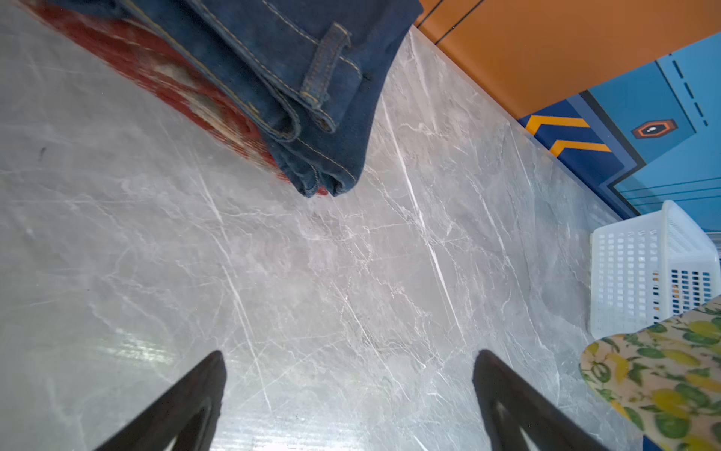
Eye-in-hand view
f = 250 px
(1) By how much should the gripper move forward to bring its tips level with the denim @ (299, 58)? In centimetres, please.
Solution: 9.6 cm
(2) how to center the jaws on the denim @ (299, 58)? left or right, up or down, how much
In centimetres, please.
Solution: 2.6 cm left, 10.0 cm up
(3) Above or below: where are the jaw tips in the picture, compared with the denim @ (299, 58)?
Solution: below
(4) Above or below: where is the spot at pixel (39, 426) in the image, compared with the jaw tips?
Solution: below
